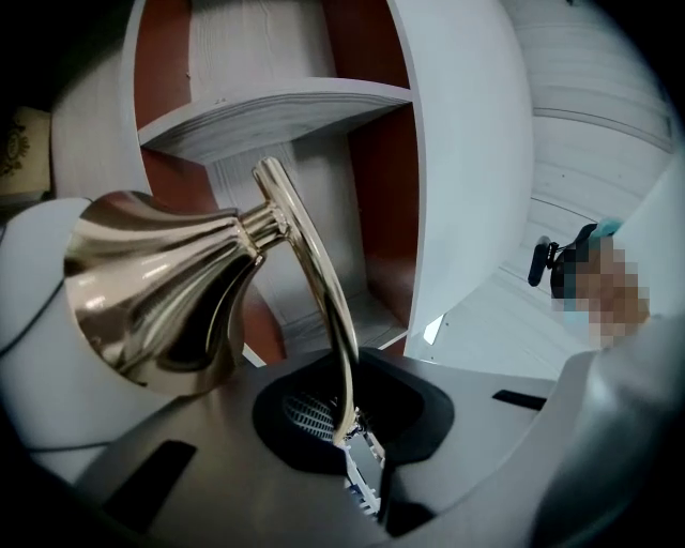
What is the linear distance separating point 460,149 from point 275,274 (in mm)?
493

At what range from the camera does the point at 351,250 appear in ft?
0.951

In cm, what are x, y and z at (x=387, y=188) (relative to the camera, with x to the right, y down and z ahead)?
(5.2, -9.9, 17.6)

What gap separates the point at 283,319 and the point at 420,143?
32.9 cm

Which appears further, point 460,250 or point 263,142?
point 460,250

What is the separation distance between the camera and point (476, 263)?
0.547 meters

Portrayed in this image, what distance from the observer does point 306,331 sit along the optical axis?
30.3 centimetres

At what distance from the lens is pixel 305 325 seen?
311 millimetres

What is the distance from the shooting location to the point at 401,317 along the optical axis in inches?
10.26

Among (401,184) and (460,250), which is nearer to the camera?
(401,184)

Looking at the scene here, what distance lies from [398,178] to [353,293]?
9.55 inches

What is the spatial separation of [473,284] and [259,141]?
873 mm

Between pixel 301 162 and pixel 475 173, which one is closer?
pixel 301 162

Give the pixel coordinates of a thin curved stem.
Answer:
[316,289]

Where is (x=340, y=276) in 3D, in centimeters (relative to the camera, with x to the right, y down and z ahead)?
(-0.5, 0.9, 30.6)

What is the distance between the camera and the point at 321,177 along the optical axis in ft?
0.691

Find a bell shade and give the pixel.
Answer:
(162, 289)

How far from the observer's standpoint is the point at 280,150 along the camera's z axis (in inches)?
6.78

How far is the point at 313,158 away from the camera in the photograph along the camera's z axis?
0.635 ft
